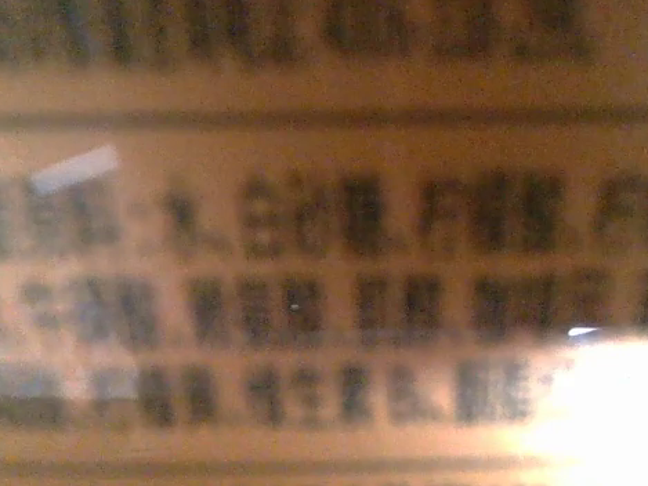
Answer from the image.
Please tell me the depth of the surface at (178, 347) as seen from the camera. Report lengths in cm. 4.0 cm.
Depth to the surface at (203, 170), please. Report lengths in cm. 3.7 cm.
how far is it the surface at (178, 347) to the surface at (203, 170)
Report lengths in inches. 0.5 in.
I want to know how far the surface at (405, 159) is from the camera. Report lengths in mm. 35 mm.
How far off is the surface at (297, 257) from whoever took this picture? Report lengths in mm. 37 mm.
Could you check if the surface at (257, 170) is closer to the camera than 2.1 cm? Nope.
